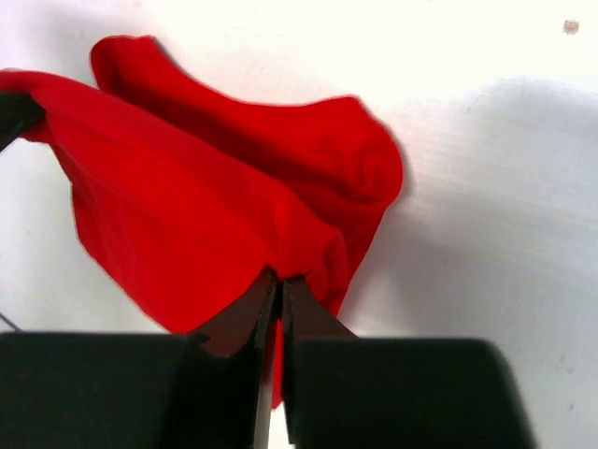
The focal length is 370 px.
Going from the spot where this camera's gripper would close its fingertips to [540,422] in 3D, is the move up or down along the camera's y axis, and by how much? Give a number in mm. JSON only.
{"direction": "down", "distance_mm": 88}

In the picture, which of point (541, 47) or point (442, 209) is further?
point (442, 209)

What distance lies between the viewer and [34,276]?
1.555ft

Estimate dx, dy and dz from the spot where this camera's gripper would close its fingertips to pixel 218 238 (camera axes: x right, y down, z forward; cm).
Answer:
(-3.0, -1.3, 1.5)

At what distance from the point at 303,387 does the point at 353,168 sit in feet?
0.559

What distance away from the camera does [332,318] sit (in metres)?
0.089

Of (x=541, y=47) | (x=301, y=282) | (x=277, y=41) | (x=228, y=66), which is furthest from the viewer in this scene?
(x=228, y=66)

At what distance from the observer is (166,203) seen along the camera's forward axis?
0.173m

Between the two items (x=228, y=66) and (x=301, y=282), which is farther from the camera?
(x=228, y=66)

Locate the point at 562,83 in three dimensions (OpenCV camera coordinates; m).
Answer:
(0.106, -0.059, 0.145)

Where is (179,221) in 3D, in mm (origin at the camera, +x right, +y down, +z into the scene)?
(-56, -4, 172)

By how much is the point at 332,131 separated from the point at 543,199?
10.5cm

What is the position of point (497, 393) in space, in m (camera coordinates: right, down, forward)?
(0.017, 0.014, 0.031)

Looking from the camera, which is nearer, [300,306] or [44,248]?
[300,306]

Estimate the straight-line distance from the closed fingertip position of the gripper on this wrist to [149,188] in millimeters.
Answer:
80

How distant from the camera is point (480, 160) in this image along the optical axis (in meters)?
0.169

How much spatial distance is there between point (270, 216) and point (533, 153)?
11.8 cm

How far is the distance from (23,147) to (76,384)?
1.462 feet

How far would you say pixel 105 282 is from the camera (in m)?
0.384

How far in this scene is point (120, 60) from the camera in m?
0.247

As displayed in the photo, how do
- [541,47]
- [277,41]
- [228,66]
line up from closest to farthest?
[541,47] → [277,41] → [228,66]

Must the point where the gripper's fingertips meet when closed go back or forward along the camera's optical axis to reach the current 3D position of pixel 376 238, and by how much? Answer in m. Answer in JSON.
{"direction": "forward", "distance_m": 0.060}

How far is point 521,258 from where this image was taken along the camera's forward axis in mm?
174

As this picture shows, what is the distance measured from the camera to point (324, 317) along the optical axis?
3.50 inches

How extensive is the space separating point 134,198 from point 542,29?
0.634 ft

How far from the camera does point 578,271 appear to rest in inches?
6.47

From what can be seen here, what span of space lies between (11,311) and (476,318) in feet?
2.173
